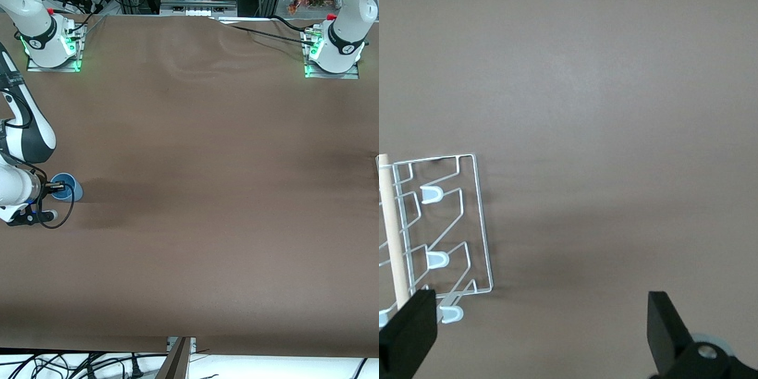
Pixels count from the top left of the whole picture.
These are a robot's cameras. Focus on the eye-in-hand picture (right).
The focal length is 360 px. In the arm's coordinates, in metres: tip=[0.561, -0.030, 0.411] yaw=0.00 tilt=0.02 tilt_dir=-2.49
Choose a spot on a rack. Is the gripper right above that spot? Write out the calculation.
Rack: at (478, 221)
Where the gripper would land: (563, 175)
Error right in the picture ≈ -0.138 m
Error up in the picture ≈ -0.072 m
Picture right, in the arm's axes = (cos(yaw), sin(yaw)) = (cos(0.00), sin(0.00)) = (1.000, 0.000)
Picture up, in the arm's axes = (-sin(yaw), cos(yaw)) = (0.000, 1.000)
Move = error right × picture right + error up × picture up = -0.138 × (1.000, 0.000) + (-0.072) × (0.000, 1.000) = (-0.138, -0.072) m
Goal = tip + move = (0.561, -0.030) + (-0.138, -0.072) = (0.423, -0.102) m
Length of the move = √((-0.138)² + (-0.072)²) = 0.156 m
Lined up (within 0.02 m)? 0.156 ≥ 0.02, so no
